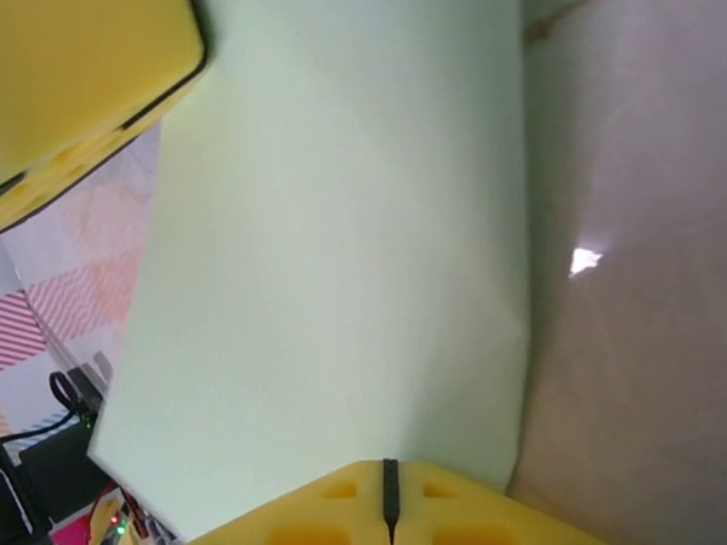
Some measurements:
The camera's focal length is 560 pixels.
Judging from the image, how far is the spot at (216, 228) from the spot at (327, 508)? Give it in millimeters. 66 millimeters.
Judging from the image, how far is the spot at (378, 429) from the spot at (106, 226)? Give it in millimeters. 160 millimeters.
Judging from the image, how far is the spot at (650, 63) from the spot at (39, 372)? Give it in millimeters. 785 millimeters.
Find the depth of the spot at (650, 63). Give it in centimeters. 4.5 centimeters.
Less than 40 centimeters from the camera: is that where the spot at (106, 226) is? Yes.
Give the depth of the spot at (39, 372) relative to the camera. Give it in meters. 0.695 meters.
